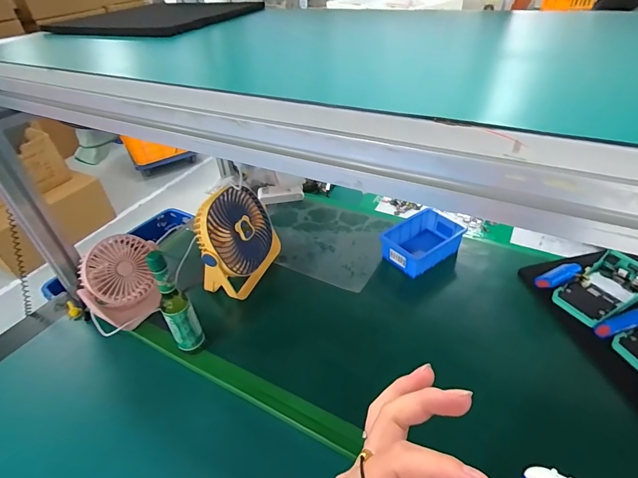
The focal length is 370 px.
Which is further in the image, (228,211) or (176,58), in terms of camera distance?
(176,58)

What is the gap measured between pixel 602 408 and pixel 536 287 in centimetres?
19.9

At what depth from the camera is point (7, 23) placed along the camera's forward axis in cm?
183.7

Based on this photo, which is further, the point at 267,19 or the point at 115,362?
the point at 267,19

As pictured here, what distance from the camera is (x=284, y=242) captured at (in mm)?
778

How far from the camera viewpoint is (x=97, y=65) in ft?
2.222

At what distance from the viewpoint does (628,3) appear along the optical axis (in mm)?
675

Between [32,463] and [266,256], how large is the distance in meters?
0.498

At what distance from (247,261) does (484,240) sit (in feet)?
1.516

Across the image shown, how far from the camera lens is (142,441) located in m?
0.679

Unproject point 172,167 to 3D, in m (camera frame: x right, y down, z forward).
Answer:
(-1.016, -0.500, 2.569)

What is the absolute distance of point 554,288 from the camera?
597 millimetres

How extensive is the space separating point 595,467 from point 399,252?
0.385m

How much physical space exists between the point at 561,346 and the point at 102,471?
2.569 ft

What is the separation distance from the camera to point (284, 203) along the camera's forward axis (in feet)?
2.885

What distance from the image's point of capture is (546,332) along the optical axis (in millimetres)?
560

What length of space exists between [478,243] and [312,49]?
57.9cm

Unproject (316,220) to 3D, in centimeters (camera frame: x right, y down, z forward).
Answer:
(-0.6, -4.2, 83.8)

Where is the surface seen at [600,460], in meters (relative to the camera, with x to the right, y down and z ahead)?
(0.327, 0.258, 0.429)

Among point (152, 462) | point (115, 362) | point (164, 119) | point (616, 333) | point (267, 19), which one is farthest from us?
point (267, 19)

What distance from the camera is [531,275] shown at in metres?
0.644

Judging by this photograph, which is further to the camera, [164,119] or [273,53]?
[273,53]

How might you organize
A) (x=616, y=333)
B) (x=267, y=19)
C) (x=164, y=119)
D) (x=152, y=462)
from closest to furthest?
1. (x=164, y=119)
2. (x=616, y=333)
3. (x=152, y=462)
4. (x=267, y=19)
